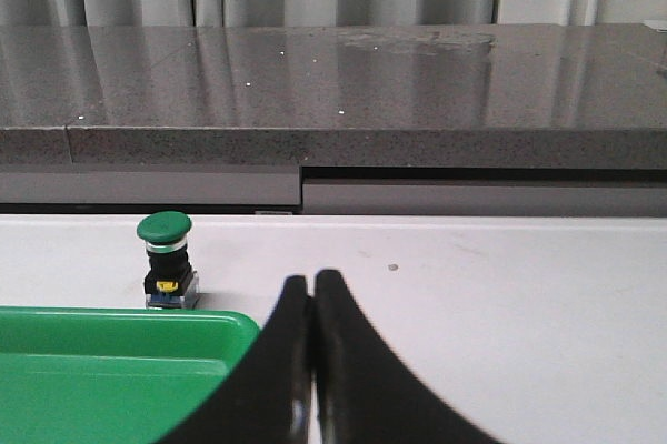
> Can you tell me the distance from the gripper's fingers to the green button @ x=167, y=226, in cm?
29.2 centimeters.
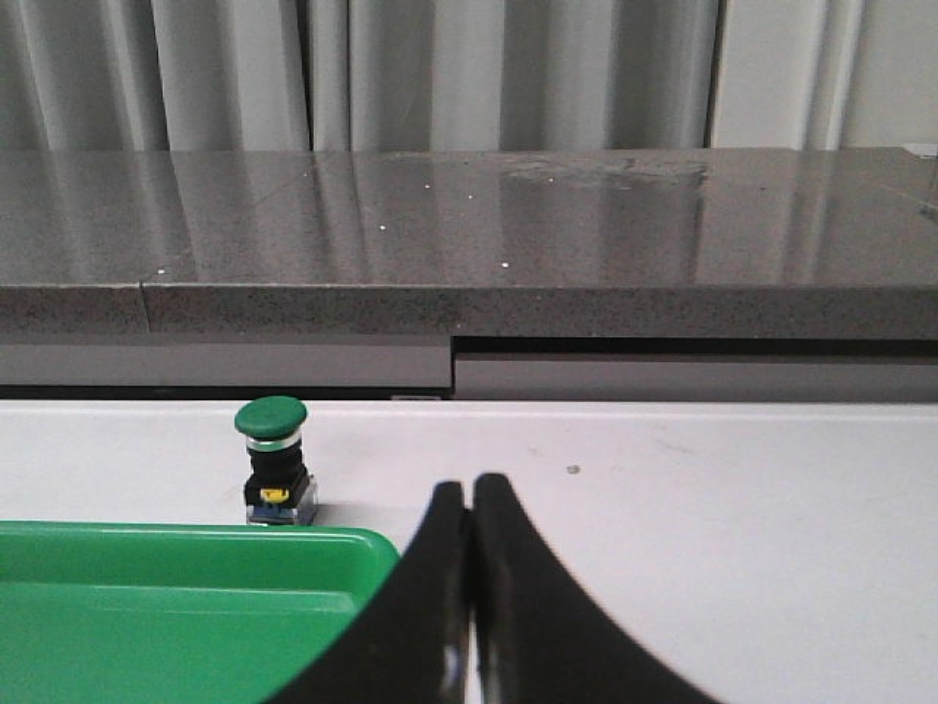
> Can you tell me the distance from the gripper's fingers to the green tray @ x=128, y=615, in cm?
31.5 centimeters.
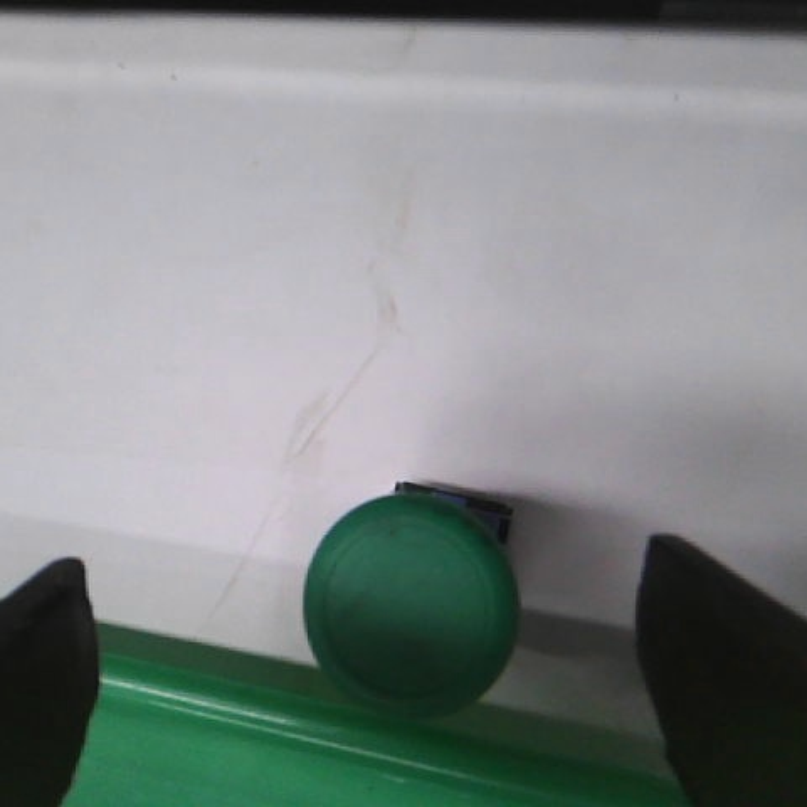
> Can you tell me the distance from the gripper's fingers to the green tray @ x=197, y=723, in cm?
10.6 centimeters.
